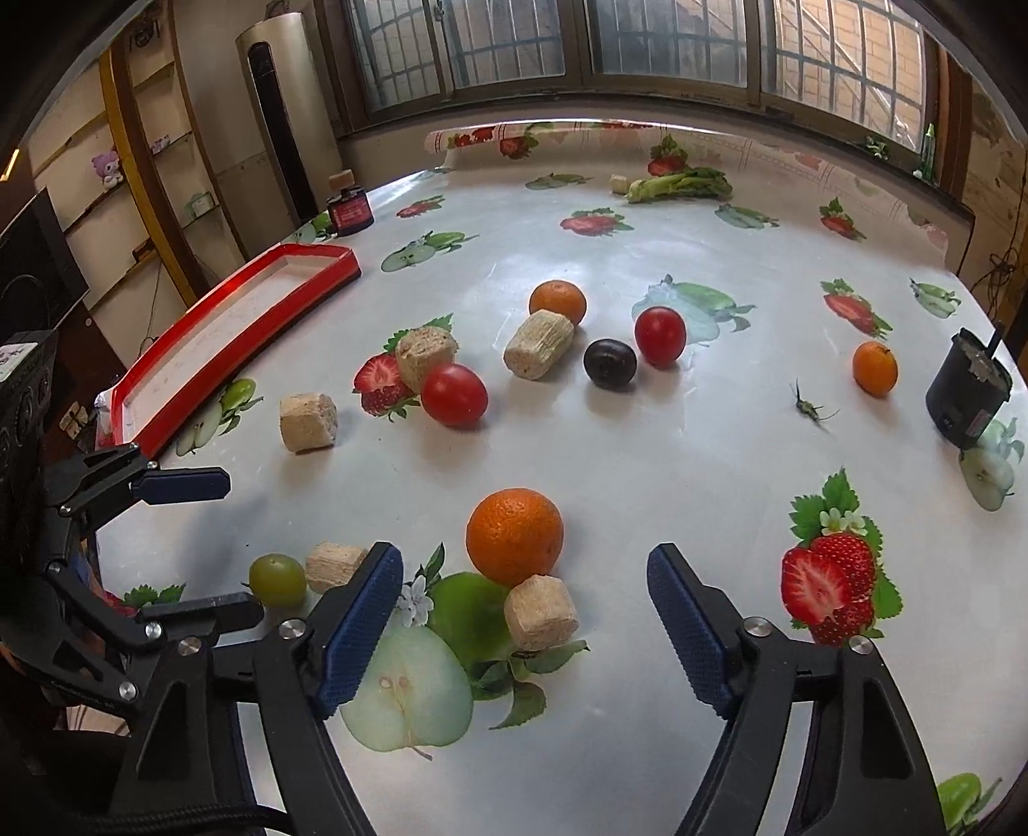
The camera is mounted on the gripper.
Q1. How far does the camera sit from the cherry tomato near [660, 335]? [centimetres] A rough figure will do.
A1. 20

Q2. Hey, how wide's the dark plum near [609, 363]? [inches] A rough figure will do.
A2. 1

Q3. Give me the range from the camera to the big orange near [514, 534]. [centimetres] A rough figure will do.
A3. 13

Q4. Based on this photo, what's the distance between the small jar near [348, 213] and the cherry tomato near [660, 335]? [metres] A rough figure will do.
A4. 0.46

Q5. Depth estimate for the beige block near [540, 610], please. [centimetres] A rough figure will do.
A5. 12

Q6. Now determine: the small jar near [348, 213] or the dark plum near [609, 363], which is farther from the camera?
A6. small jar

